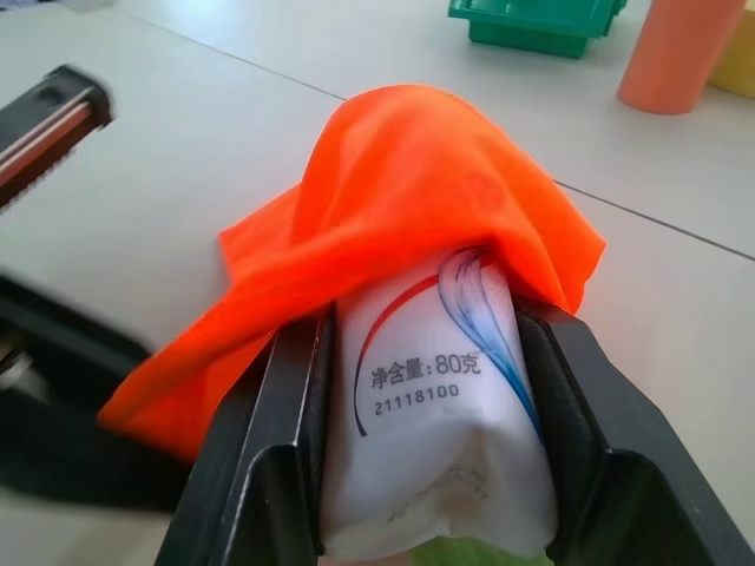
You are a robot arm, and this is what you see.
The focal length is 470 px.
Q: Is the white tube near (x=431, y=413) wider than 10 millimeters across?
Options: No | Yes
A: Yes
Q: If the robot picked up the white tube near (x=431, y=413), which way would it have to carry it in the image to reach the orange pouch near (x=401, y=199), down or up?
Options: down | up
A: up
